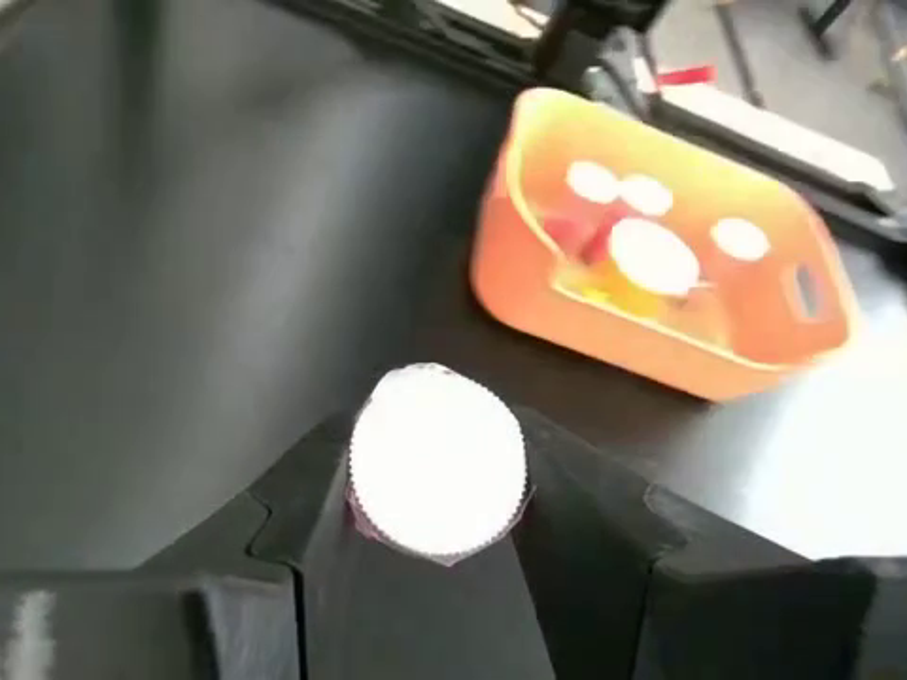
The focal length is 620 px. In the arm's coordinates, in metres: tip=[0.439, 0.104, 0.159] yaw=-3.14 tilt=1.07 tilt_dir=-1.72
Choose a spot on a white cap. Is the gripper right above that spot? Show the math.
White cap: at (437, 465)
Where the gripper would land: (299, 642)
Error right in the image: about -0.008 m (measured in the arm's xy plane; from this camera angle, the point appears right of the landing spot)
Error up in the image: about -0.016 m (measured in the arm's xy plane; from this camera angle, the point appears above the landing spot)
Image right, in the arm's axes = (cos(yaw), sin(yaw)) = (cos(-3.14), sin(-3.14)) = (-1.000, -0.002)
Image up, in the arm's axes = (-sin(yaw), cos(yaw)) = (0.002, -1.000)
Move = error right * image right + error up * image up = -0.008 * (-1.000, -0.002) + (-0.016) * (0.002, -1.000) = (0.008, 0.016) m
Target = tip + move = (0.439, 0.104) + (0.008, 0.016) = (0.447, 0.120) m
Length of the move = sqrt(0.008^2 + 0.016^2) = 0.018 m
Lined up (within 0.02 m)? 0.018 < 0.02, so yes
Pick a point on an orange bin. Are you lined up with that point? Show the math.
Orange bin: at (760, 318)
Where the gripper would land: (299, 642)
Error right in the image: about 0.251 m
Error up in the image: about 0.183 m
Image right, in the arm's axes = (cos(yaw), sin(yaw)) = (cos(-3.14), sin(-3.14)) = (-1.000, -0.002)
Image up, in the arm's axes = (-sin(yaw), cos(yaw)) = (0.002, -1.000)
Move = error right * image right + error up * image up = 0.251 * (-1.000, -0.002) + 0.183 * (0.002, -1.000) = (-0.251, -0.184) m
Target = tip + move = (0.439, 0.104) + (-0.251, -0.184) = (0.188, -0.080) m
Length of the move = sqrt((-0.251)^2 + (-0.184)^2) = 0.311 m
Lined up (within 0.02 m)? 0.311 >= 0.02, so no
